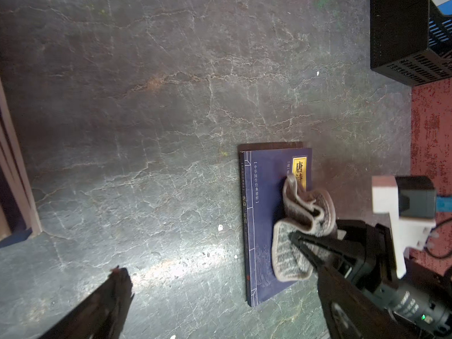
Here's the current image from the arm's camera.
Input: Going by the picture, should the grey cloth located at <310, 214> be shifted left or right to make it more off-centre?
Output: right
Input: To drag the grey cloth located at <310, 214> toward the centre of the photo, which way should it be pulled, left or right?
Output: left
